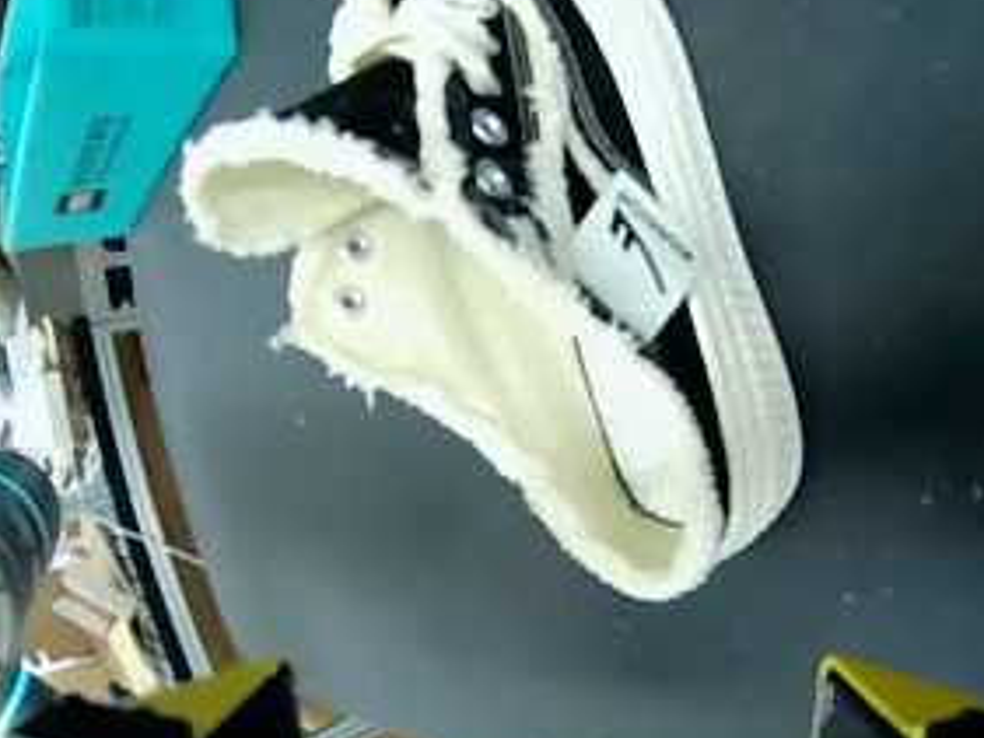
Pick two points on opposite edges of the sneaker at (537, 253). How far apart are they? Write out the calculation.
Actual size ≈ 13.8 cm
Edge pixels: (421, 409), (684, 59)
Size in the image = √((684 - 421)² + (409 - 59)²) = 438 px
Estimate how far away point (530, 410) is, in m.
0.24
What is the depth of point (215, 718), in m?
0.08
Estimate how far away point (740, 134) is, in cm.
21.3
